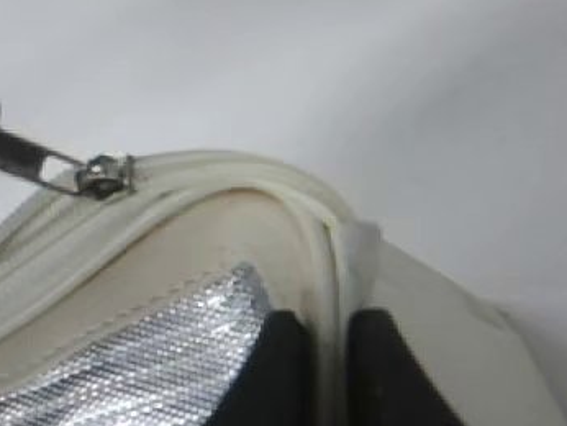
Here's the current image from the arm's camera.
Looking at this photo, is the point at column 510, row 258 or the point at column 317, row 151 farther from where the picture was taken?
the point at column 317, row 151
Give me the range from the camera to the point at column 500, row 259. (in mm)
272mm
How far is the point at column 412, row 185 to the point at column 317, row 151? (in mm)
46mm
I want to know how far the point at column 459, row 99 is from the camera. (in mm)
297mm
